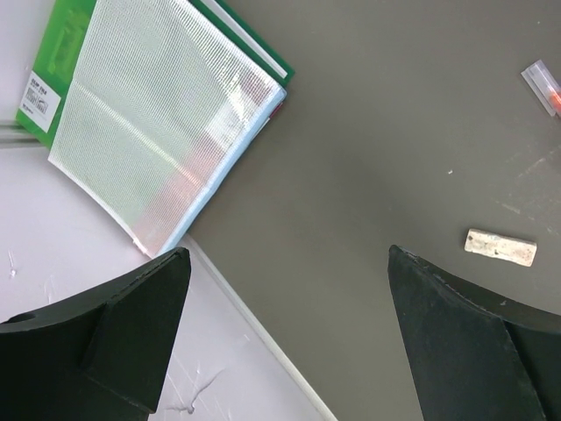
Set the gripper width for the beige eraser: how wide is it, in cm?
~2 cm
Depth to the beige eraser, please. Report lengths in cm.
~31 cm
